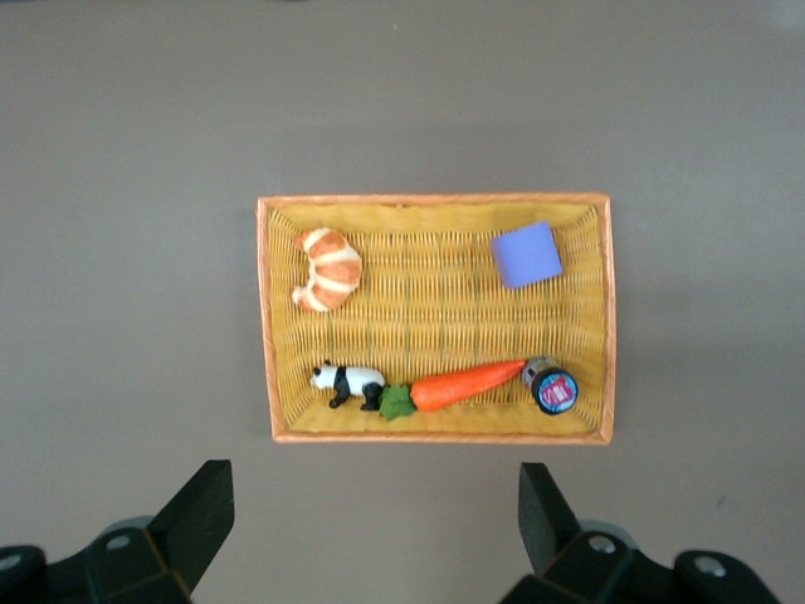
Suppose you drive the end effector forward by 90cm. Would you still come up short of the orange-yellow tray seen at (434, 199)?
No.
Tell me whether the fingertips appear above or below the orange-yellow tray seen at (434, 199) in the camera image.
Below.
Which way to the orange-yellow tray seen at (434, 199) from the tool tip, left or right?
Right.
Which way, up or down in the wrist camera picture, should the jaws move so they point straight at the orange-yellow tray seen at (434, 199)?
Up.
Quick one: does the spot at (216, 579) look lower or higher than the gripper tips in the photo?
Lower.
